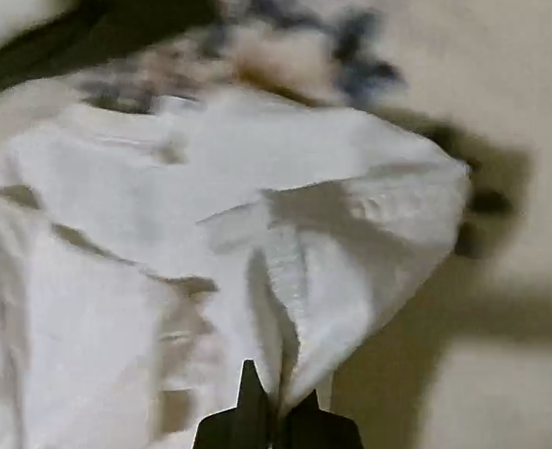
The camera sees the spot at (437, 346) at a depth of 0.16 m.
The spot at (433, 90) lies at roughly 0.17 m from the camera.
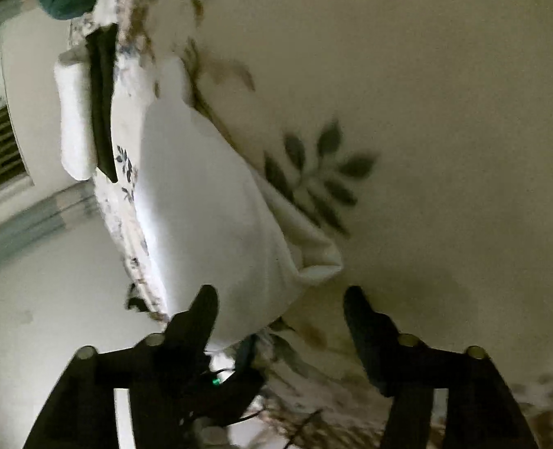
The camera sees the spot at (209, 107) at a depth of 0.16 m.
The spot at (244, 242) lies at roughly 0.15 m from the camera.
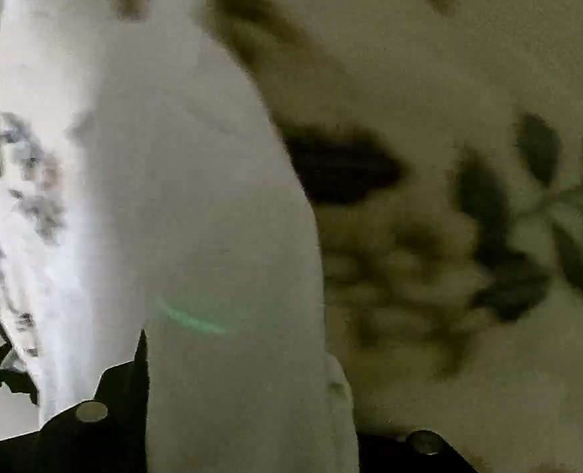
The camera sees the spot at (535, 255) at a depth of 0.11 m.
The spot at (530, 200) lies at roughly 0.11 m from the camera.
